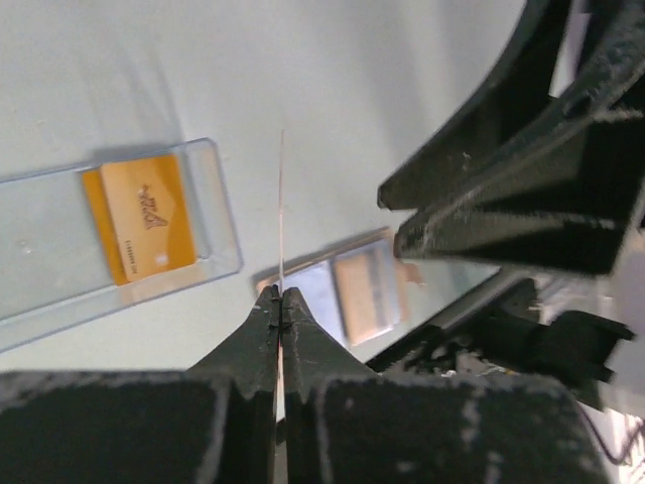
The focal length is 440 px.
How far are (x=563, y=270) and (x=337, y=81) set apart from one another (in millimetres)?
288

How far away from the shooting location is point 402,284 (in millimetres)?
471

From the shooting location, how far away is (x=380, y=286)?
0.453 metres

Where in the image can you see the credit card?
(281,212)

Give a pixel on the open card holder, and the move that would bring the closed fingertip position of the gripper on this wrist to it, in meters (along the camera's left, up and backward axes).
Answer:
(356, 292), offset (-0.046, -0.031, -0.288)

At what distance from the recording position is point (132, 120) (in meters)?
0.307

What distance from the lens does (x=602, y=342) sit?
1.428 ft

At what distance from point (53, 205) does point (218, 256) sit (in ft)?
0.417

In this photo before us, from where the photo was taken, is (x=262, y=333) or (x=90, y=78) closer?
(x=262, y=333)

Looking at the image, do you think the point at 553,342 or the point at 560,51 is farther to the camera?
the point at 553,342

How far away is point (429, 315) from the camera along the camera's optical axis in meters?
0.500

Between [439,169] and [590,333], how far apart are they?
1.103 ft

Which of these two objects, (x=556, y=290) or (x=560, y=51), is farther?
(x=556, y=290)

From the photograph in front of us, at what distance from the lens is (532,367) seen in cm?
46.2

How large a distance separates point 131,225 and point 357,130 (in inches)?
8.92

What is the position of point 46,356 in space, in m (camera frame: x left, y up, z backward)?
(0.196, -0.081, -0.291)

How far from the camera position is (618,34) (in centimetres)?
14.5

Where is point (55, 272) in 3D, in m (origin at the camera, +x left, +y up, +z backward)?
(0.187, -0.022, -0.289)

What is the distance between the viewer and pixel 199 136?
0.336 m
